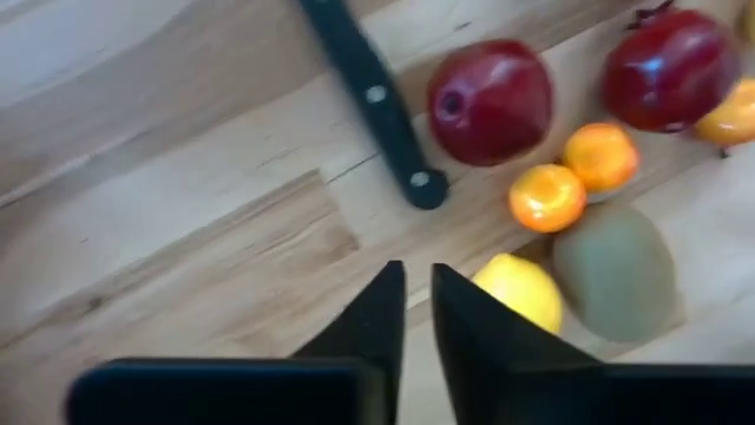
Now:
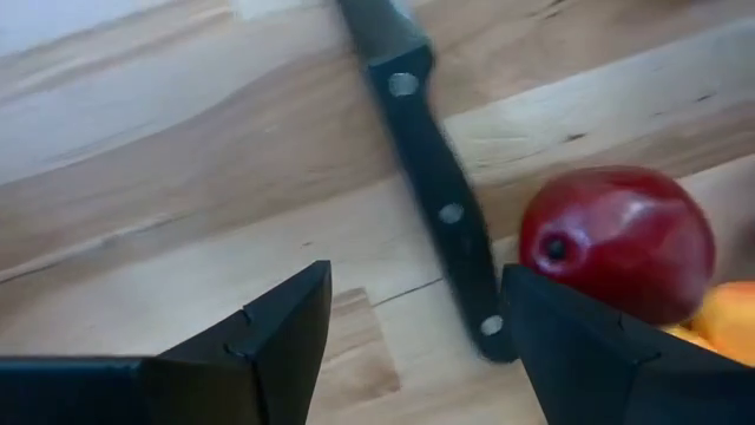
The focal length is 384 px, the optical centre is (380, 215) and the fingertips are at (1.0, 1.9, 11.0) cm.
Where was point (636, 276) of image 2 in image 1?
[502, 114]
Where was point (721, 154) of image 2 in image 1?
[567, 30]
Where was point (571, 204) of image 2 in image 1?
[458, 70]
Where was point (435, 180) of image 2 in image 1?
[360, 69]
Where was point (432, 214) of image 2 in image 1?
[361, 97]
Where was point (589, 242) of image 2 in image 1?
[471, 94]
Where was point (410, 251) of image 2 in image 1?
[349, 132]
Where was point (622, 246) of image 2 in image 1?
[491, 92]
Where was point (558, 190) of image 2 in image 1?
[451, 62]
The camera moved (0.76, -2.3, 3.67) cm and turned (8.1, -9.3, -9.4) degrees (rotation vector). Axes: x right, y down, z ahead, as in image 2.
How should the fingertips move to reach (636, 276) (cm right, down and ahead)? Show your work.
Same point in image 1: (502, 114)
Lens distortion: small
Without the rotation = (502, 114) rotated by (-8.1, 9.3, 9.4) degrees = (582, 192)
Shift in y = 192 - 276 = -84 px
Pixels from centre = 192 - 215 = -23 px
Depth = (focal length * move down - pixels from centre * move ahead) / shift = (384 * (-2.3) - (-23) * 3.67) / (-84) = (-883.2 - (-84.41)) / (-84) = -798.79 / (-84) = 9.5 cm
Right of the camera = (x - centre x) * depth / focal length = (636 - 380) * 9.5 / 384 = 6.3 cm
Down from the camera = (y - centre y) * depth / focal length = (276 - 215) * 9.5 / 384 = 1.5 cm
Offset = (right, down, depth) - fingertips = (6.3, 1.5, 9.5) - (1.0, 1.9, 11.0) = (5.3, -0.4, -1.5) cm
Is that point where the fingertips would close? no
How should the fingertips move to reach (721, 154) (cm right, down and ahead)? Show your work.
Same point in image 1: (567, 30)
Lens distortion: small
Without the rotation = (567, 30) rotated by (-8.1, 9.3, 9.4) degrees = (664, 117)
Shift in x = 664 - 721 = -57 px
Pixels from centre = 664 - 380 = 284 px
Depth = (focal length * move right - pixels from centre * move ahead) / shift = (384 * 0.76 - 284 * 3.67) / (-57) = (291.84 - 1042.28) / (-57) = -750.44 / (-57) = 13.2 cm
Right of the camera: about 11.9 cm
Down from the camera: about -2.1 cm
Offset = (right, down, depth) - fingertips = (11.9, -2.1, 13.2) - (1.0, 1.9, 11.0) = (10.9, -4.0, 2.2) cm
Is that point where the fingertips would close? no
